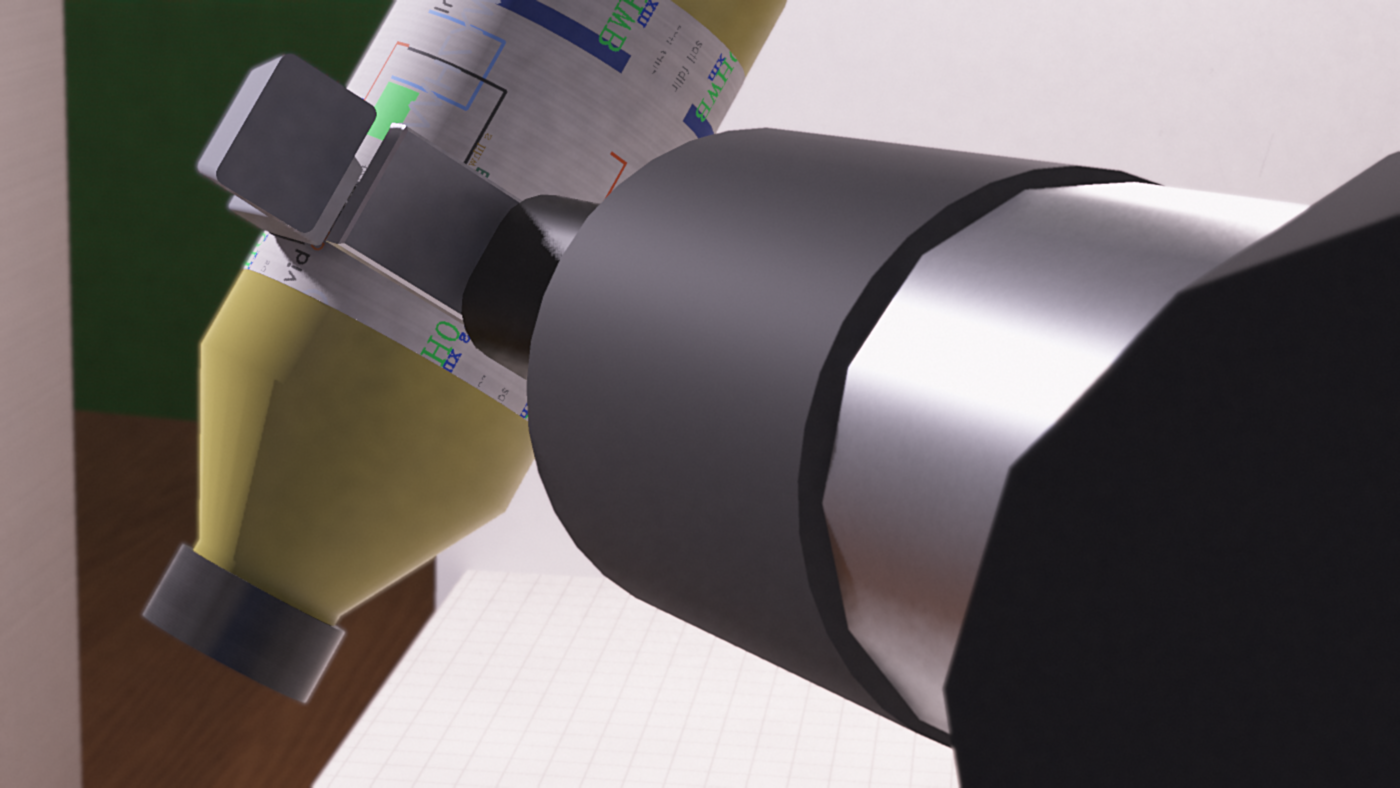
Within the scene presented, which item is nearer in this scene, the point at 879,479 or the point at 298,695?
the point at 879,479

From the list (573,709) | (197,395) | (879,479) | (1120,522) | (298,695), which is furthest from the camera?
(197,395)

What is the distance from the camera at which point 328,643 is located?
427mm

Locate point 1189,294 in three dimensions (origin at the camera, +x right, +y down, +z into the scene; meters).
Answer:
(0.034, -0.007, 0.184)

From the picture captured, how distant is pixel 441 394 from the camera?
41.1 centimetres

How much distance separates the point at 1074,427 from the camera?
189 mm

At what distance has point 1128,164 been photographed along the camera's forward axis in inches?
37.51

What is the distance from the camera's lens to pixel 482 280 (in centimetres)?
35.9

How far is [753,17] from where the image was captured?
1.420 ft

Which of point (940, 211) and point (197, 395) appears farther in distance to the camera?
point (197, 395)

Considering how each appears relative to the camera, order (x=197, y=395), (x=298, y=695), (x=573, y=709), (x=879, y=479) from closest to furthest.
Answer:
(x=879, y=479)
(x=298, y=695)
(x=573, y=709)
(x=197, y=395)

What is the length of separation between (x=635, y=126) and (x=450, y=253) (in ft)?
0.21

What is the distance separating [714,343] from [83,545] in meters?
3.25

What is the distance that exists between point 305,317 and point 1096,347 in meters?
0.20

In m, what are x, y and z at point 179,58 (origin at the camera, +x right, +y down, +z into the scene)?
(-0.783, -0.505, 3.997)

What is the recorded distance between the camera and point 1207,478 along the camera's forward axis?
18.6cm

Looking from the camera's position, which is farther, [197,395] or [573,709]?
[197,395]

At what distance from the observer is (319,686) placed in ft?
9.59

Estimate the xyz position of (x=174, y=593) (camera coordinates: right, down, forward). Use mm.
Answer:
(-83, 32, 422)

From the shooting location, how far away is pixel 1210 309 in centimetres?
18.4

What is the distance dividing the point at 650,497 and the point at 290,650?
136 mm

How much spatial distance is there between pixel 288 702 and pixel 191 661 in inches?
7.15
